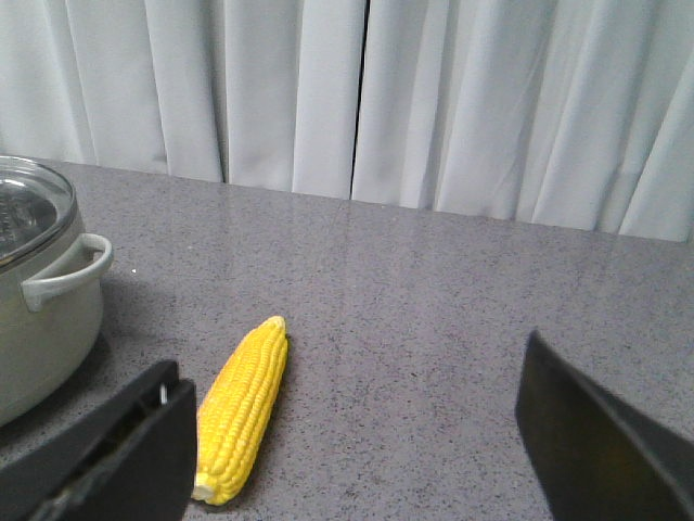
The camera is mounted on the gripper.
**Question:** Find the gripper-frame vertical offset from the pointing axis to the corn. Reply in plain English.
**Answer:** Go 16.5 cm down.

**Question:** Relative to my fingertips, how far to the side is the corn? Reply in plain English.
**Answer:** It's 7.9 cm left.

